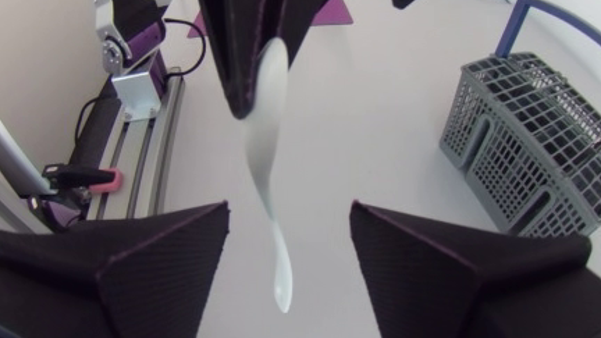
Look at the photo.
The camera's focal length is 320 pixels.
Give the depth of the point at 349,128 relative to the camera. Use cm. Its depth is about 40.5 cm.
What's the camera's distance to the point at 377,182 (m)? 0.352 m from the camera.
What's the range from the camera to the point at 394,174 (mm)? 358 mm.
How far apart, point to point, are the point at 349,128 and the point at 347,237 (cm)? My estimate is 15.3 cm.
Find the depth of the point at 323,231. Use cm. 31.8 cm or so.
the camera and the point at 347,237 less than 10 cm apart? No
